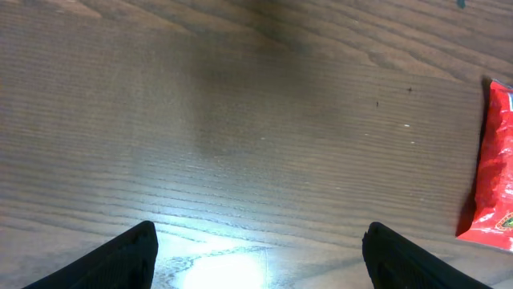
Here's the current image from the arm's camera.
Query: distance from camera to the red snack packet, in centimetres? Leave out the unit.
Result: 26.6
Query: You're trying to reach the red snack packet. Move left or right?
Result: right
